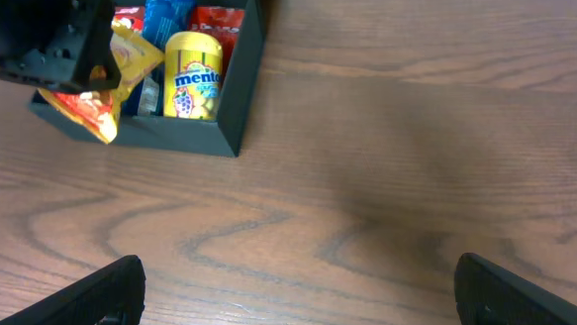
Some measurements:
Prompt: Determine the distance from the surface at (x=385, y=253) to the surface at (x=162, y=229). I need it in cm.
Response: 22.6 cm

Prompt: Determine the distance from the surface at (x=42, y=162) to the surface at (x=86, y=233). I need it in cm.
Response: 11.4 cm

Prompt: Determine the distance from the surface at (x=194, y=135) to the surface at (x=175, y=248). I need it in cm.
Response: 11.6 cm

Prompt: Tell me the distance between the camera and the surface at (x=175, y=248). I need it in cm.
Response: 32.6 cm

